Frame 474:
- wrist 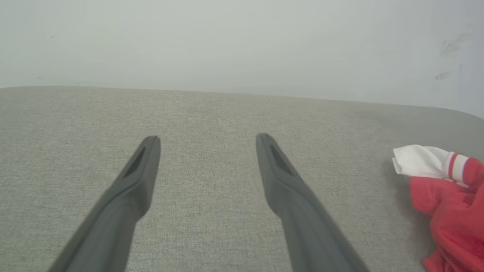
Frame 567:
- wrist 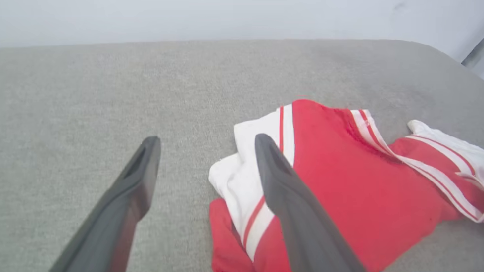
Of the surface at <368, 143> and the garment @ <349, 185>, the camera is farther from the surface at <368, 143>.
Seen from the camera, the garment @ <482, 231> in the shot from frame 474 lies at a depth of 197mm.
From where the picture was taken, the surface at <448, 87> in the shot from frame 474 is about 773mm away.
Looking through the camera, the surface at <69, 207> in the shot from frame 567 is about 199mm away.
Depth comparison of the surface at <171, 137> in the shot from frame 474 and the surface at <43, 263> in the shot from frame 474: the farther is the surface at <171, 137> in the shot from frame 474.
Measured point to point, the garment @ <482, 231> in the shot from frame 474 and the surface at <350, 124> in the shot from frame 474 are 248mm apart.
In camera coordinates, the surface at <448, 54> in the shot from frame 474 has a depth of 706mm.
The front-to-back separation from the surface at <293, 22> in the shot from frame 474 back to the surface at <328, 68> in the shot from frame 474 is 88mm.
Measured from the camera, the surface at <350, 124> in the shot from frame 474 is 426mm away.
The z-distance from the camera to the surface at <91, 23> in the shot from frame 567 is 504mm.
